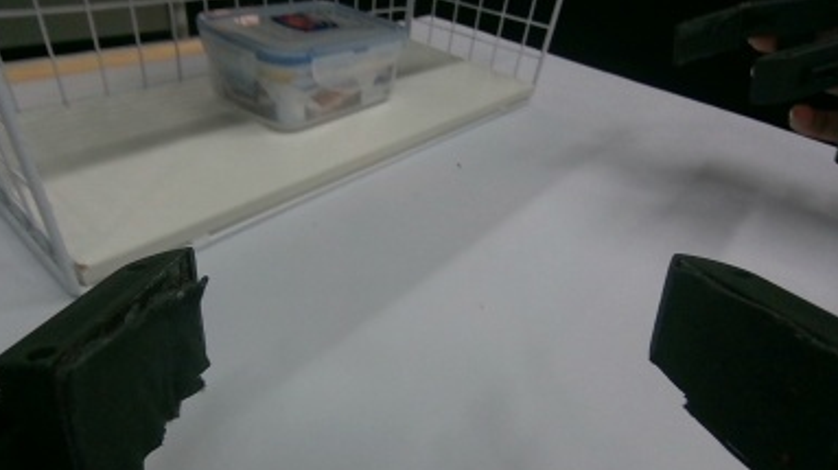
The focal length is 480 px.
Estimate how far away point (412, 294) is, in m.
0.220
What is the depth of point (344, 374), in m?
0.180
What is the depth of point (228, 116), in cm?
30.5
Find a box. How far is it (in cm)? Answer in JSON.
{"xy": [303, 55], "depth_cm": 26.6}
